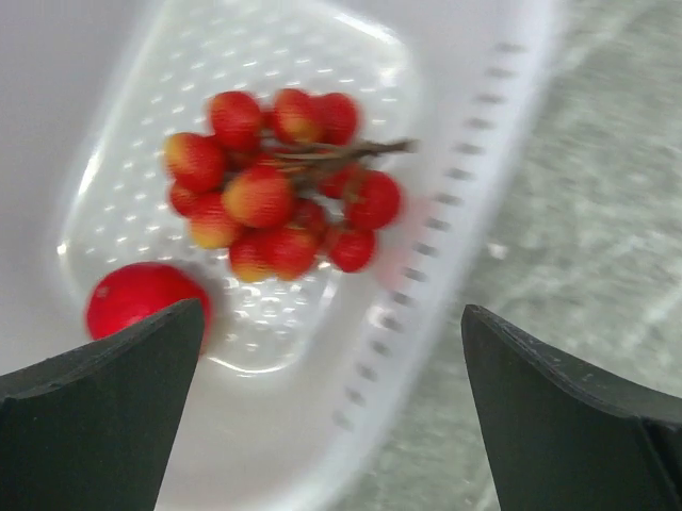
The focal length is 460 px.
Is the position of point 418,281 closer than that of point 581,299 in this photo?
Yes

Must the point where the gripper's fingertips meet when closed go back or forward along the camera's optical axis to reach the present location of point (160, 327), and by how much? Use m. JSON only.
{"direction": "back", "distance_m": 0.031}

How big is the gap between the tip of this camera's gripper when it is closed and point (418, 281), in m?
0.058

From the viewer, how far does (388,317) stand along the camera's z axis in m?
0.201

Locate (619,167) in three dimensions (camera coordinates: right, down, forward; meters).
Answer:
(0.209, -0.066, 0.338)

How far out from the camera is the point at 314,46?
339mm

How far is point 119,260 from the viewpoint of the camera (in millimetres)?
345

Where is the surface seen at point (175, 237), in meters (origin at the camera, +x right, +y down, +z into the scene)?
(-0.123, -0.013, 0.343)

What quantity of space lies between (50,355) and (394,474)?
25.2 centimetres

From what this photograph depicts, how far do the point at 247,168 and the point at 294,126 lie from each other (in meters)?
0.038

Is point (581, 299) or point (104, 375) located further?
point (581, 299)

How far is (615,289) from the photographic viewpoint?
0.337m

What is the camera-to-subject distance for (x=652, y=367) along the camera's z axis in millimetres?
336

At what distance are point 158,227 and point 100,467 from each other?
275 mm

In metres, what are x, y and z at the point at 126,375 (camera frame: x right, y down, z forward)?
(-0.047, 0.026, 0.100)

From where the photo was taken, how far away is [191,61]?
0.342m

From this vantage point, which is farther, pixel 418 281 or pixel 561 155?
pixel 561 155

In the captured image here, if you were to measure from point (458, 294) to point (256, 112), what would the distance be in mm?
191

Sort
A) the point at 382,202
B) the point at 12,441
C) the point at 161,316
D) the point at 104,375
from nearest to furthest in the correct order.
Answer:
the point at 12,441
the point at 104,375
the point at 161,316
the point at 382,202

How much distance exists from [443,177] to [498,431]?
120mm

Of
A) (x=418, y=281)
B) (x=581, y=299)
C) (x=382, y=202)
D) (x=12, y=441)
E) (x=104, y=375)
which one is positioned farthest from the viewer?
(x=581, y=299)

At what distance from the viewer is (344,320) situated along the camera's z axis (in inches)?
12.70

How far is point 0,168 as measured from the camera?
28.4 centimetres

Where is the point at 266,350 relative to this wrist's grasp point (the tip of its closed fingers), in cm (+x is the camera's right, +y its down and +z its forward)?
(-5.1, 5.2, 19.0)

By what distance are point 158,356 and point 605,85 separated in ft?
1.194

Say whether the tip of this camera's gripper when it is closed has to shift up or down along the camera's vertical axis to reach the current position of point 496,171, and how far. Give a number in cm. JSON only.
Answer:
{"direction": "up", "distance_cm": 5.4}

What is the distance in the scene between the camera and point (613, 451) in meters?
0.064
